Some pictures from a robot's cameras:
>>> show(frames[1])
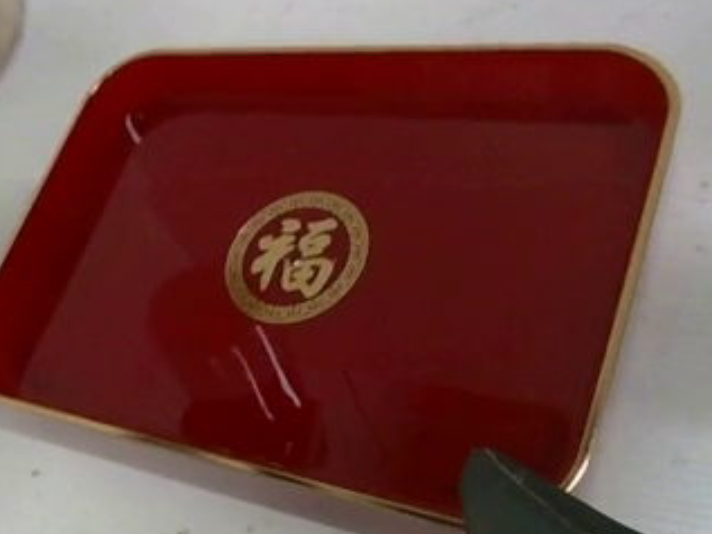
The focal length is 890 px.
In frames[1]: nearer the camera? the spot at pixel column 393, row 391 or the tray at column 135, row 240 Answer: The spot at pixel column 393, row 391
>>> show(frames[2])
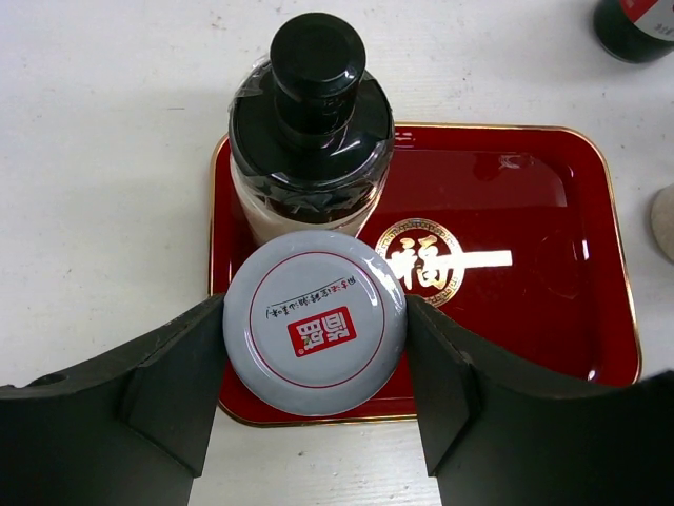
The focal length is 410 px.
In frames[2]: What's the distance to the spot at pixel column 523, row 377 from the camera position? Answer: Roughly 2.8 in
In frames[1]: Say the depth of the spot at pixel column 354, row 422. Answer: Roughly 11.1 in
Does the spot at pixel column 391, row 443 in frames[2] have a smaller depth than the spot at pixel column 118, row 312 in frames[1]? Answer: Yes
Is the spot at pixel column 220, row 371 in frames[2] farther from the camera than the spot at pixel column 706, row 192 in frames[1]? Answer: No
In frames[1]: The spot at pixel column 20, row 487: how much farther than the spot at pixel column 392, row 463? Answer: Roughly 1.6 in
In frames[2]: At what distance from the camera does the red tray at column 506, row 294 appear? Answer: Roughly 9.8 in
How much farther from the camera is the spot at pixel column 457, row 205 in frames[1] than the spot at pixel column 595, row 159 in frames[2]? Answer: 2.4 in
